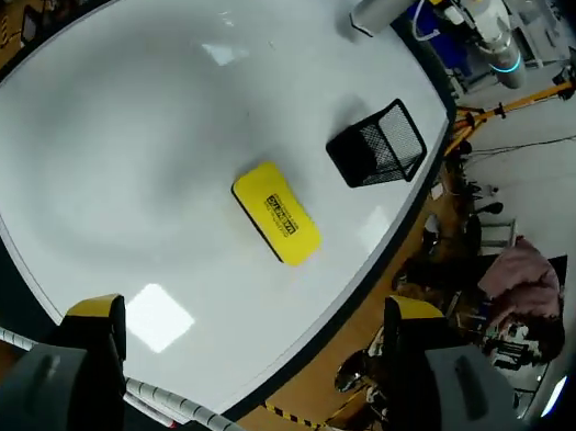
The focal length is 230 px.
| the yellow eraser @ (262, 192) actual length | 11 cm |
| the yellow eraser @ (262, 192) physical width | 5 cm |
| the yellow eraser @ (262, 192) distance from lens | 23 cm |
